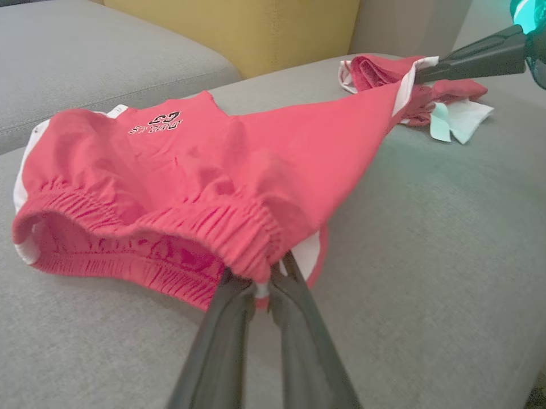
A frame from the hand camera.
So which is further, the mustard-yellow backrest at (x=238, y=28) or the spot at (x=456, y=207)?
mustard-yellow backrest at (x=238, y=28)
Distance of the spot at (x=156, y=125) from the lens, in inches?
11.8
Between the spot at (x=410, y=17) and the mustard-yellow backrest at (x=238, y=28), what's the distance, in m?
0.415
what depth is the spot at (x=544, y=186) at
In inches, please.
12.4
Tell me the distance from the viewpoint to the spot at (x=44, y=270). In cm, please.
16.9
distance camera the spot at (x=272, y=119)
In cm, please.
27.2
